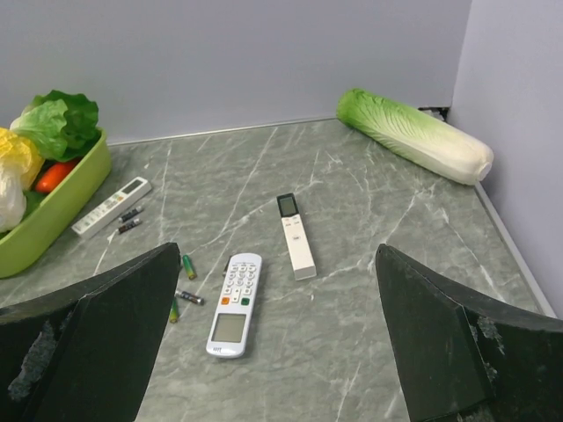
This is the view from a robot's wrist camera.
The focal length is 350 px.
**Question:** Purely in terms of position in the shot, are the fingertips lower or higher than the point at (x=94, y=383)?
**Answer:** In the shot, the fingertips appear higher than the point at (x=94, y=383).

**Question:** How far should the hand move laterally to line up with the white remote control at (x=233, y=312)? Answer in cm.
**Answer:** For the white remote control at (x=233, y=312): 6.3cm left.

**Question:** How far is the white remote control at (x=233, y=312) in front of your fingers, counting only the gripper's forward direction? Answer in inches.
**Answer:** Looks like 3.7in.

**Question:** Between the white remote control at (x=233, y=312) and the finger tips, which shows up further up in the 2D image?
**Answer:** In the 2D image, the finger tips appear further up.

